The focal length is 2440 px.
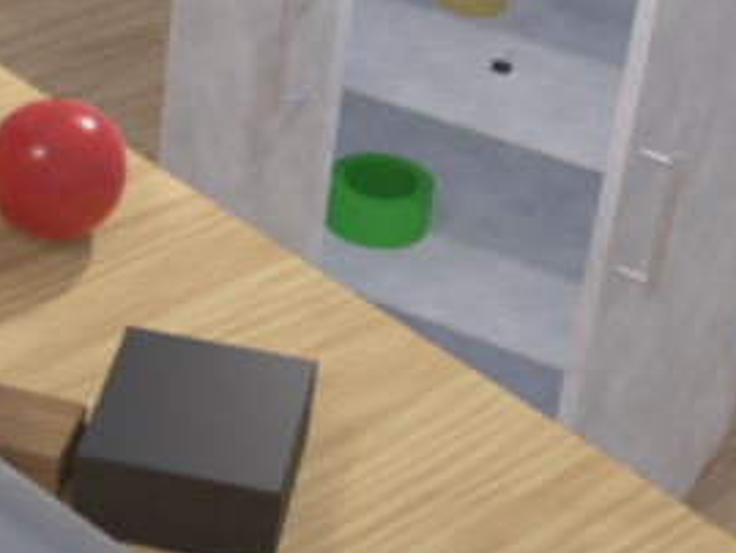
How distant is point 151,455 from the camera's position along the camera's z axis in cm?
92.1

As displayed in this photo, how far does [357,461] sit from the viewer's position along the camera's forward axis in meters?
1.000

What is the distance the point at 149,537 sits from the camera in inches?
36.72

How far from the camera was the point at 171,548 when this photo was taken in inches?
36.77

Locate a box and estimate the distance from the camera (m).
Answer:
(195,447), 0.929 m

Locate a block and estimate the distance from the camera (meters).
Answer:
(28, 433), 0.946 meters

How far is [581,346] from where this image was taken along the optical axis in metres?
1.957
